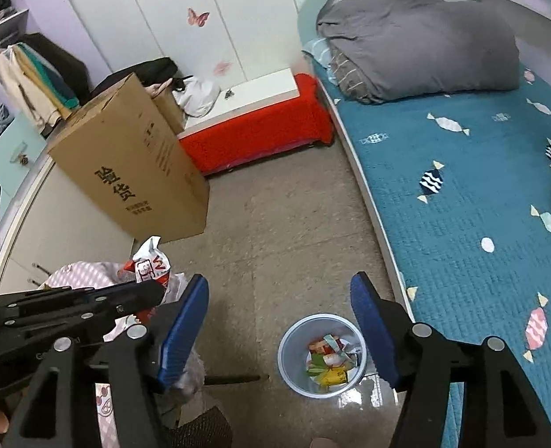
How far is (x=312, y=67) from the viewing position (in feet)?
4.36

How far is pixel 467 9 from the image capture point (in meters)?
0.63

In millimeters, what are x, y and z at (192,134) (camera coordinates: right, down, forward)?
(-438, -468, 1335)

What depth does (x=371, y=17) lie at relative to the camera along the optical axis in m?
0.89

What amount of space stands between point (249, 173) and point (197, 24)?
3.043 ft

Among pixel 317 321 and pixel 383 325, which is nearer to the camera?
pixel 383 325

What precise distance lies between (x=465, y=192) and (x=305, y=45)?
46.12 inches

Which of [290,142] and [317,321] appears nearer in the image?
[317,321]

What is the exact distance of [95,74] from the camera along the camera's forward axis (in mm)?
1172

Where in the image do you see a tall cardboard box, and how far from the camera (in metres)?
(133, 169), 1.039 metres

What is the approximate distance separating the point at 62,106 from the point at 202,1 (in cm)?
89.6

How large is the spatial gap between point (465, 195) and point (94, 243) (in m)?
1.53

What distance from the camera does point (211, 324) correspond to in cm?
110.7

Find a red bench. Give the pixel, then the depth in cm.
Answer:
[261, 129], 134.3 cm

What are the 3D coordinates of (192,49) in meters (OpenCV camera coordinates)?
(-0.477, -0.974, 1.253)

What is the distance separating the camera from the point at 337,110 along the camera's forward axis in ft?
3.26

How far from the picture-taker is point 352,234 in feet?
3.77

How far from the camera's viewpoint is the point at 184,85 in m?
1.29

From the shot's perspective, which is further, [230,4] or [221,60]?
[221,60]
